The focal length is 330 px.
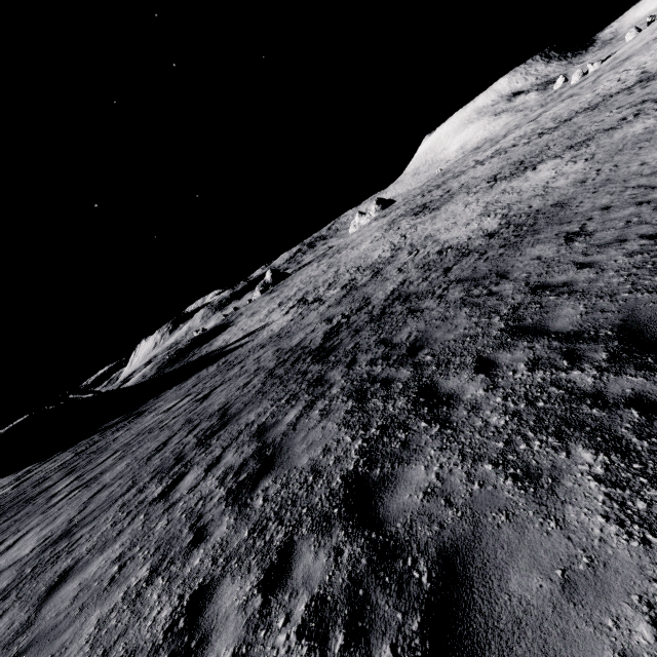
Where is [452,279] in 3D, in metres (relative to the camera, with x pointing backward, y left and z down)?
(-12.11, -4.56, -1.80)

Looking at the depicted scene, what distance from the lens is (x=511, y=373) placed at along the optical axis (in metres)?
4.85

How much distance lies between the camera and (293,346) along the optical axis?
630 inches

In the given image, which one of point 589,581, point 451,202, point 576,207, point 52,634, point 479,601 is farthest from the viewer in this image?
point 451,202

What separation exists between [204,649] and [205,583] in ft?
2.79

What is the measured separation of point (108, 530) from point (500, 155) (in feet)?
186

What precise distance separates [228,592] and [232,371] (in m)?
15.2

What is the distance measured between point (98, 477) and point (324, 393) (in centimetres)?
880

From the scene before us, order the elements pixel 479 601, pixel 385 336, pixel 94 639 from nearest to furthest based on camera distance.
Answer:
1. pixel 479 601
2. pixel 94 639
3. pixel 385 336

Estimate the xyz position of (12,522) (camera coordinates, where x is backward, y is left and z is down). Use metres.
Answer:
(-10.92, 10.50, 6.43)

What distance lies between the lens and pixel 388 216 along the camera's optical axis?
74.9 metres

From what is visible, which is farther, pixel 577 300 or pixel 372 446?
pixel 577 300

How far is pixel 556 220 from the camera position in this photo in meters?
12.2

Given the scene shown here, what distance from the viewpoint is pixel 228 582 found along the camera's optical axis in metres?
3.75

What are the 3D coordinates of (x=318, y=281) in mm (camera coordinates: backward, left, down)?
(-42312, 1256, -6016)

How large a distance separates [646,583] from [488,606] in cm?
96

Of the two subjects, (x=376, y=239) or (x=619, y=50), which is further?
(x=619, y=50)

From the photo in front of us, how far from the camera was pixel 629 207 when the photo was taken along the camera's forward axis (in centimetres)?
925

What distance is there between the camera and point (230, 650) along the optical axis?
2975mm

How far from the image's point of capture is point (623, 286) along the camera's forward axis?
5578 millimetres

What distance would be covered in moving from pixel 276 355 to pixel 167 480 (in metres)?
8.64

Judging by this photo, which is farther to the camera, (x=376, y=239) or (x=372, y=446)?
(x=376, y=239)

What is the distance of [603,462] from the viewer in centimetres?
289
